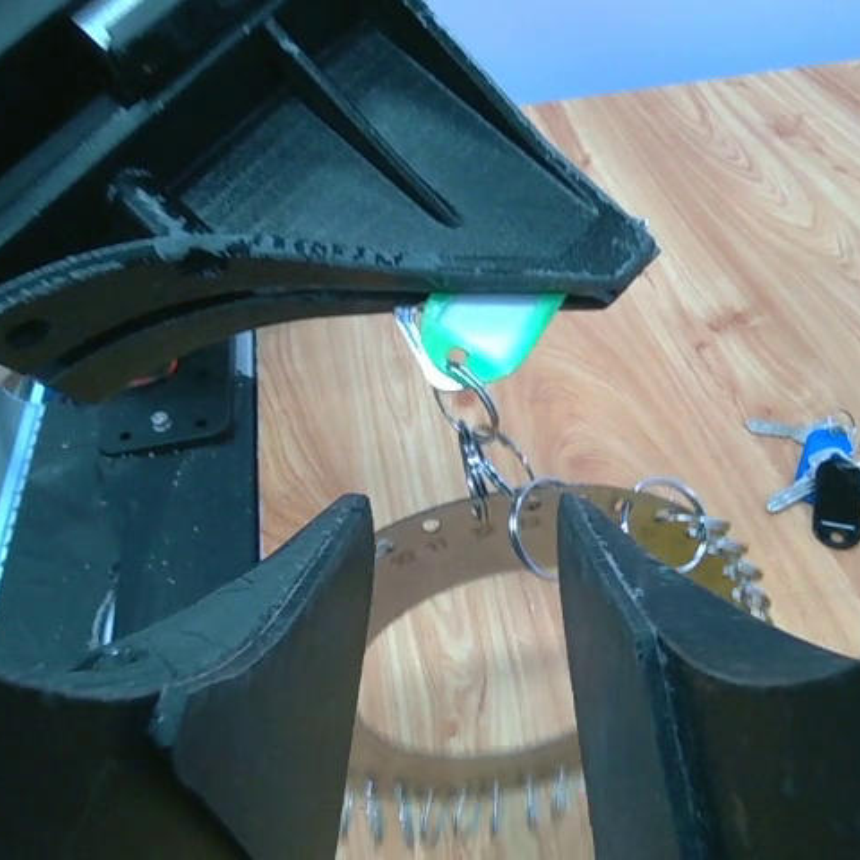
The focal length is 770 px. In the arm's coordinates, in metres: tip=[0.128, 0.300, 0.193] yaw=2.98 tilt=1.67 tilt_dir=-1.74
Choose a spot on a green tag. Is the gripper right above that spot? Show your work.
Green tag: at (481, 330)
Where the gripper would land: (472, 831)
Error right in the image: about 0.009 m
Error up in the image: about 0.021 m
Image right, in the arm's axes = (cos(yaw), sin(yaw)) = (cos(2.98), sin(2.98)) = (-0.987, 0.161)
Image up, in the arm's axes = (-sin(yaw), cos(yaw)) = (-0.161, -0.987)
Move = error right * image right + error up * image up = 0.009 * (-0.987, 0.161) + 0.021 * (-0.161, -0.987) = (-0.012, -0.019) m
New position = tip + move = (0.128, 0.300) + (-0.012, -0.019) = (0.116, 0.281) m
Length of the move = sqrt((-0.012)^2 + (-0.019)^2) = 0.022 m
Lined up (within 0.02 m)? 0.022 >= 0.02, so no
